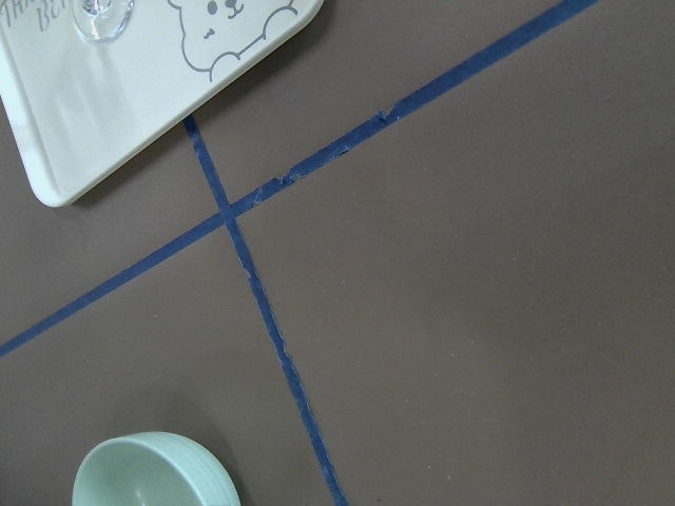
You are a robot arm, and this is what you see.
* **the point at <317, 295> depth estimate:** 0.318 m
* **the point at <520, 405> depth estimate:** 0.268 m
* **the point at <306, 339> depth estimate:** 0.324 m
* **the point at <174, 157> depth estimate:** 0.362 m
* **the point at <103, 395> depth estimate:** 0.413 m
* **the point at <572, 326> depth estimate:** 0.255 m
